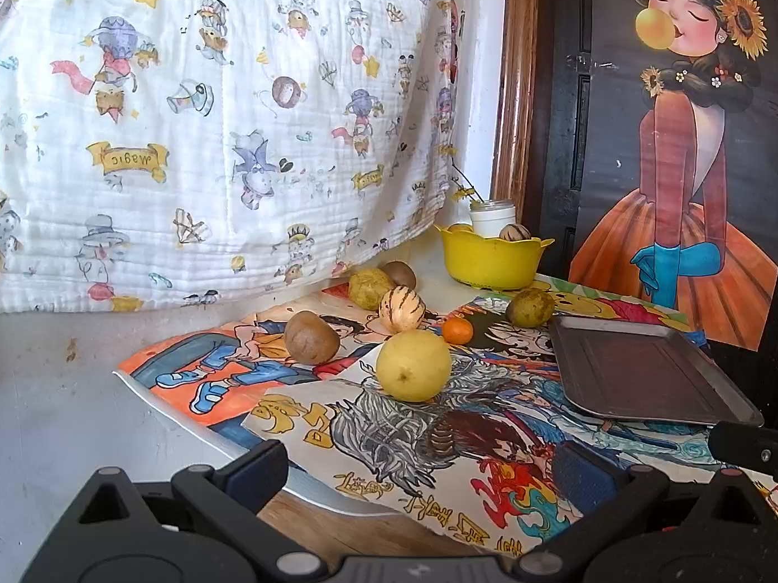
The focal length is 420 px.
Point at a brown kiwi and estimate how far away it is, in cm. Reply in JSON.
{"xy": [312, 342], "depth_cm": 33.8}
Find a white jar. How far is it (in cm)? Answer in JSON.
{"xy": [489, 217], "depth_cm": 67.6}
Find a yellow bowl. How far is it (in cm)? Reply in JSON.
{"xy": [498, 264], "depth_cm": 67.1}
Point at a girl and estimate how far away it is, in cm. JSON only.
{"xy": [675, 252], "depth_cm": 89.0}
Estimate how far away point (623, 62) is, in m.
0.789
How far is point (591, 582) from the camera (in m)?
0.052
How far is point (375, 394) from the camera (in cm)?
31.2
